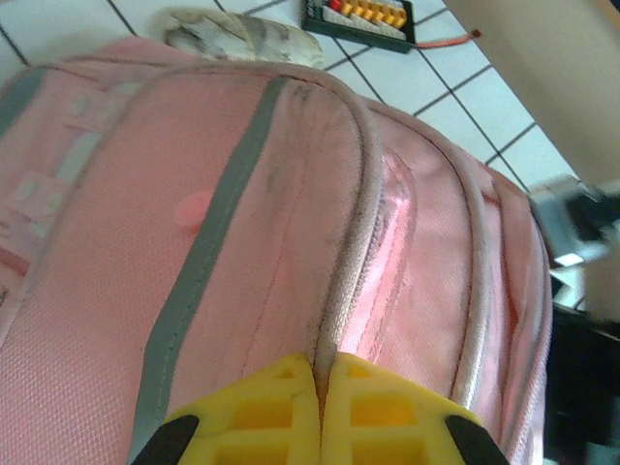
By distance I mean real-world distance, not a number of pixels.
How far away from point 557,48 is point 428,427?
2.007 feet

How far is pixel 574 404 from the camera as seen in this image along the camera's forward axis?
15.5cm

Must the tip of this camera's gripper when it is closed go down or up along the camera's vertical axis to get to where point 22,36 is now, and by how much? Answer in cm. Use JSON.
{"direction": "up", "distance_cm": 21.6}

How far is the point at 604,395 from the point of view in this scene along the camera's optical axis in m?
0.145

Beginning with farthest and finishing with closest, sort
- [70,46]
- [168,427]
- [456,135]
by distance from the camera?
[456,135], [70,46], [168,427]

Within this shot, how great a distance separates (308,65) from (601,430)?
381 millimetres

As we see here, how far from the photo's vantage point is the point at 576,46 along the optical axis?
491 mm

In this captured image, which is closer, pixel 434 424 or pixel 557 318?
pixel 434 424

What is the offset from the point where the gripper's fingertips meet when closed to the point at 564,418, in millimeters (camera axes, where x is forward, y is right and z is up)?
(64, 105, -42)

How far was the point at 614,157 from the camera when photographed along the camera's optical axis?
1.703 feet

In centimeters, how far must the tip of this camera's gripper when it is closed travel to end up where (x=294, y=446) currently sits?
3.8

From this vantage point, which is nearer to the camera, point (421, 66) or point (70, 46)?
point (70, 46)

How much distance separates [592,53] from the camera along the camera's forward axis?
1.585 ft

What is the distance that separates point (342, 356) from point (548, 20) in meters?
0.600

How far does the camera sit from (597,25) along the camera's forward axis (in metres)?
0.467

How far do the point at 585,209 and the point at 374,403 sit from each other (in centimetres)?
15.5

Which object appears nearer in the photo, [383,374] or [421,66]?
[383,374]

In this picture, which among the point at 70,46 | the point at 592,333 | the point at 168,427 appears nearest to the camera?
the point at 168,427

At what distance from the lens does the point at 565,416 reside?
0.518ft

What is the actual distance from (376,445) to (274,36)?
407mm

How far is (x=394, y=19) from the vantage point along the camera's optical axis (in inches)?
18.34

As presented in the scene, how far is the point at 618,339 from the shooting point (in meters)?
0.150

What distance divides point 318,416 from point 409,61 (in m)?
0.503

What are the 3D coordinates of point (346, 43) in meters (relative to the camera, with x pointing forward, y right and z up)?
(0.459, 0.046, 0.231)

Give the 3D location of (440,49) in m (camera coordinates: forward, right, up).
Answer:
(0.504, 0.175, 0.245)

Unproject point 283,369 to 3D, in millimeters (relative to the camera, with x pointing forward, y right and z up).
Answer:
(82, -5, -29)

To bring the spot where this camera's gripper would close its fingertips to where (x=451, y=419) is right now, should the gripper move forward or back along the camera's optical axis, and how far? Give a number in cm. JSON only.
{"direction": "back", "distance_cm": 3.1}
